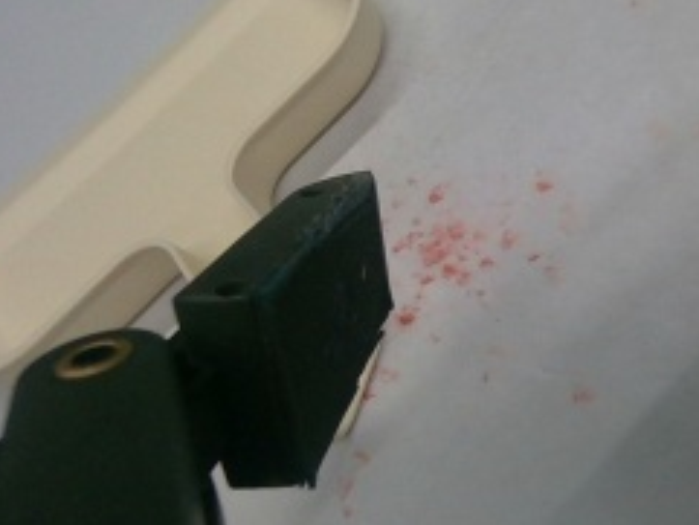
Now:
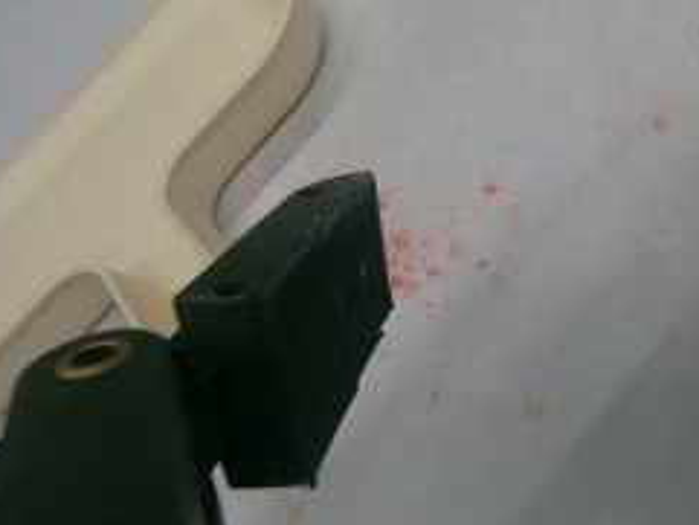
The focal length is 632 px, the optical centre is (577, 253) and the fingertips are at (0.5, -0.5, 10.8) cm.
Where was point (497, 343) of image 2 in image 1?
[547, 332]
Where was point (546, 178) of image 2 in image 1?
[598, 178]
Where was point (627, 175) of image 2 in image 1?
[677, 178]
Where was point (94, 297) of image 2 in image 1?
[161, 269]
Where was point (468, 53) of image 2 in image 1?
[524, 58]
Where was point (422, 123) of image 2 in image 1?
[477, 121]
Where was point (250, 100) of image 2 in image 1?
[316, 92]
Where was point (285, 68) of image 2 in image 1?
[349, 64]
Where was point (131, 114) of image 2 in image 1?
[196, 101]
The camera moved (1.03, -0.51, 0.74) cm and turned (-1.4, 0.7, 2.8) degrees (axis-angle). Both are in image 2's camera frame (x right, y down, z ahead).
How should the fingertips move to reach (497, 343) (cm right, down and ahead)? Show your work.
Match in image 1: (547, 332)
Lens distortion: small
With the camera's turn undone = (547, 332) rotated by (1.4, -0.7, -2.8) degrees = (543, 318)
Disparity in x = 543 - 497 = 46 px
Pixels from centre = 543 - 577 = -34 px
Depth = (focal length × move right - pixels from centre × move ahead) / disparity = (632 × 1.03 - (-34) × 0.74) / 46 = (650.96 - (-25.16)) / 46 = 676.12 / 46 = 14.7 cm
Right of the camera = (x - centre x) × depth / focal length = (497 - 577) × 14.7 / 632 = -1.9 cm
Down from the camera = (y - centre y) × depth / focal length = (343 - 253) × 14.7 / 632 = 2.1 cm
From the fingertips = (right, down, depth) - fingertips = (-1.9, 2.1, 14.7) - (0.5, -0.5, 10.8) = (-2.4, 2.6, 3.9) cm
Would closing now pinch that exact spot? no
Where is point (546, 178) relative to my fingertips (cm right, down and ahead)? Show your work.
Match in image 1: (598, 178)
Lens distortion: small
With the camera's turn undone = (598, 178) rotated by (1.4, -0.7, -2.8) degrees = (586, 162)
Disparity in x = 586 - 546 = 40 px
Pixels from centre = 586 - 577 = 9 px
Depth = (focal length × move right - pixels from centre × move ahead) / disparity = (632 × 1.03 - 9 × 0.74) / 40 = (650.96 - 6.66) / 40 = 644.3 / 40 = 16.1 cm
Right of the camera = (x - centre x) × depth / focal length = (546 - 577) × 16.1 / 632 = -0.8 cm
Down from the camera = (y - centre y) × depth / focal length = (178 - 253) × 16.1 / 632 = -1.9 cm
From the fingertips = (right, down, depth) - fingertips = (-0.8, -1.9, 16.1) - (0.5, -0.5, 10.8) = (-1.3, -1.4, 5.3) cm
Would closing now pinch that exact spot? no
